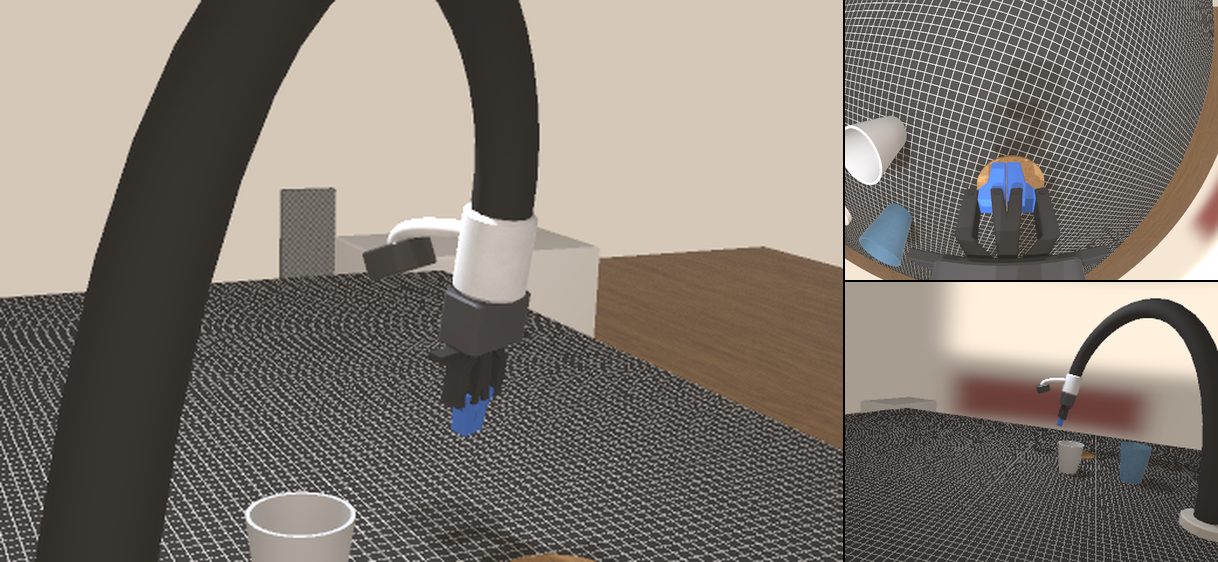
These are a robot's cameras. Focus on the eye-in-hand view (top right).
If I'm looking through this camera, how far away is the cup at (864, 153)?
About 14 cm from the camera.
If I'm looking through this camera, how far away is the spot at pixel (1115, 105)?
About 23 cm from the camera.
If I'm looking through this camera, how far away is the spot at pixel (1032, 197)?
About 9 cm from the camera.
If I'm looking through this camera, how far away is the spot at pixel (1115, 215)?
About 33 cm from the camera.
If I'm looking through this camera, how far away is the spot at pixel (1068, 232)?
About 32 cm from the camera.
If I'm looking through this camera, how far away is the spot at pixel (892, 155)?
About 15 cm from the camera.
